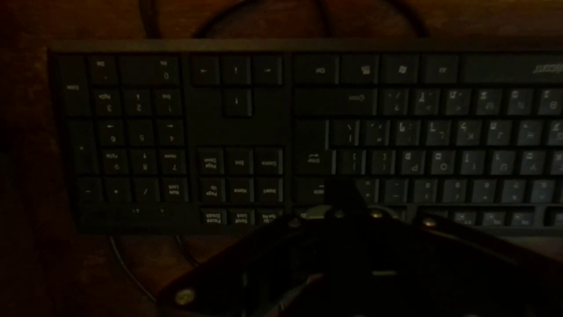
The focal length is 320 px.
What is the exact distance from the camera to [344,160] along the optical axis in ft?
0.680

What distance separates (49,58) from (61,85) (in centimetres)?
1.7

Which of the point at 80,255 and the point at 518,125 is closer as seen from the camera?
the point at 518,125

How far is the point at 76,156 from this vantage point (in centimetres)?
21.1

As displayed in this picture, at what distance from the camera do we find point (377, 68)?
0.636 feet

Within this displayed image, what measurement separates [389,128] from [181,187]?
0.139 meters

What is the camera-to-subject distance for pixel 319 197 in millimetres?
214

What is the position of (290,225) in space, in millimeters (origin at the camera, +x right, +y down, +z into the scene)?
(3, 24, 117)

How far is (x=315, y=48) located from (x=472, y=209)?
0.148m

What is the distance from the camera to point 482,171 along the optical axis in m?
0.207

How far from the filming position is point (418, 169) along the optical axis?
207mm

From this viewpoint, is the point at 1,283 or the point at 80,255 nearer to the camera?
the point at 1,283

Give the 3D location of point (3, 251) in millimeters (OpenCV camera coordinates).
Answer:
(-206, 67, 238)

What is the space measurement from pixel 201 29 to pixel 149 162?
0.093m

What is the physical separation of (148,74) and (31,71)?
0.314 feet

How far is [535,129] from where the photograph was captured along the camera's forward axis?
20.1 centimetres

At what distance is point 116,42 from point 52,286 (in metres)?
0.222

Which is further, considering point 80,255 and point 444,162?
point 80,255

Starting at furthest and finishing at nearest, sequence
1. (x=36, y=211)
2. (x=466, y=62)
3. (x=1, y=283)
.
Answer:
(x=36, y=211), (x=1, y=283), (x=466, y=62)

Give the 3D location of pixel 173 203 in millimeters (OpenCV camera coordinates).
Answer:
(-75, 29, 219)

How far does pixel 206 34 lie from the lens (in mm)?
212

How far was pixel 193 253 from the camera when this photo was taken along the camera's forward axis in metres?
0.264

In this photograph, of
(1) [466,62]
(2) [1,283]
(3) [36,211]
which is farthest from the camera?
(3) [36,211]
